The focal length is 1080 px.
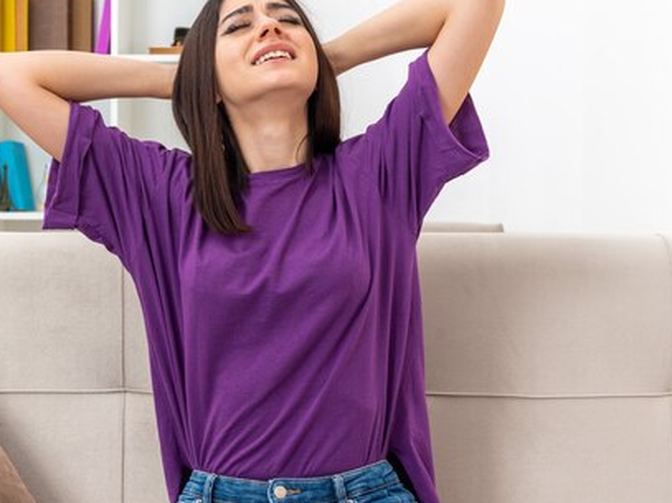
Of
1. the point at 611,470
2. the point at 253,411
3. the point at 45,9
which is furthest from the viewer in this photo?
the point at 45,9

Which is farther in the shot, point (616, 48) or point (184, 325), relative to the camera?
point (616, 48)

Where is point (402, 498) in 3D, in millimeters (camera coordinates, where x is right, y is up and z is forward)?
(90, -341, 1498)

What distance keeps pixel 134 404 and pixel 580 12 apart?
2.05 metres

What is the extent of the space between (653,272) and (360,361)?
632mm

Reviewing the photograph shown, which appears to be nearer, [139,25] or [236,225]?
[236,225]

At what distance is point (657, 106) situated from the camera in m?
3.27

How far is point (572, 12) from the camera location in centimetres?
327

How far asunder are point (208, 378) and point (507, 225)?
6.35ft

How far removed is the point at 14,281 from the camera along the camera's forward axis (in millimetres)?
1823

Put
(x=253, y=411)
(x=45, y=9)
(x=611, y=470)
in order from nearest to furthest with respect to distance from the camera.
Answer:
(x=253, y=411) < (x=611, y=470) < (x=45, y=9)

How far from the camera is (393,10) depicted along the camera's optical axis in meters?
1.70

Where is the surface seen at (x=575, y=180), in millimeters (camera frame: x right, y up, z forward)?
(718, 213, 3299)

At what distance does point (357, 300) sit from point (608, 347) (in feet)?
1.84

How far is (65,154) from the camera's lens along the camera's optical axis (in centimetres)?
160

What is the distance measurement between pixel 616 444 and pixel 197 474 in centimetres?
74

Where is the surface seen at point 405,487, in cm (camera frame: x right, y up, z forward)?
(10, -34, 158)

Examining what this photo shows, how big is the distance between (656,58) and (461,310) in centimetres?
175

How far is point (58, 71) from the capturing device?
168cm

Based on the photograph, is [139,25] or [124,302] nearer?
[124,302]

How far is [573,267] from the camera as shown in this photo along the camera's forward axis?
1863mm

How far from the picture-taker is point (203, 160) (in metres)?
1.61

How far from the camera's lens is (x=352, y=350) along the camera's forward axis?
4.95 ft
